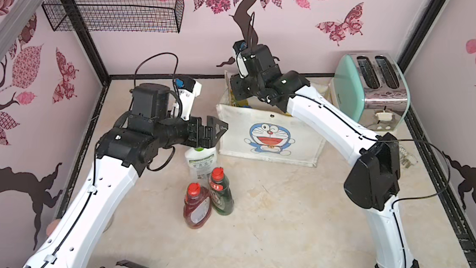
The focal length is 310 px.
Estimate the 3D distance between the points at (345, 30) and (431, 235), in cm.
72.2
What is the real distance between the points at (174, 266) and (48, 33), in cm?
72.0
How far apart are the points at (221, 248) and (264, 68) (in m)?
0.504
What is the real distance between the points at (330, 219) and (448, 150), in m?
0.487
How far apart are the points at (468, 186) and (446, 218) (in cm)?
12.6
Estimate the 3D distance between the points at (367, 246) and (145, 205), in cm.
63.1
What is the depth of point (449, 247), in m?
0.830
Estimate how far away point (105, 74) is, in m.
1.239
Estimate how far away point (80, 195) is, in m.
0.453
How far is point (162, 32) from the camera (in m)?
0.905
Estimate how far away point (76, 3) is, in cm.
100.5
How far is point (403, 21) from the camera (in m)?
1.139
